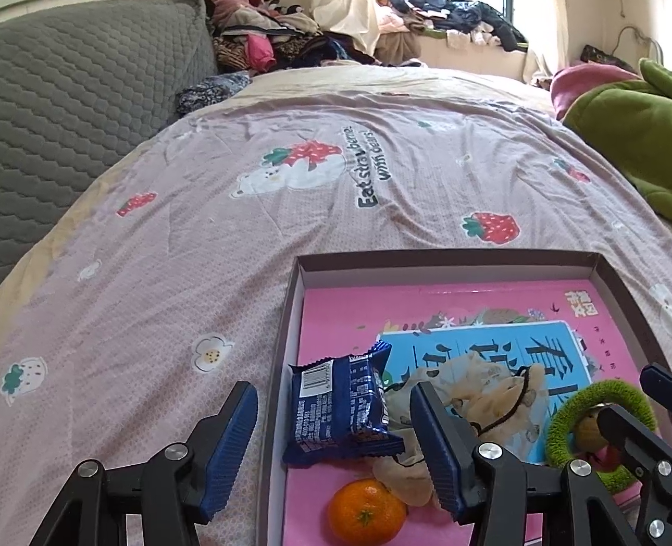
I need to know which of the spot at pixel <462, 498> and the spot at pixel <191, 387> is farther from the camera.

The spot at pixel <191, 387>

How far is the spot at pixel <64, 272> from me, looking through this camera? In cm, please.

31.6 cm

What's the depth of the spot at pixel <261, 271> in this frame? In cm, please.

28.4 cm

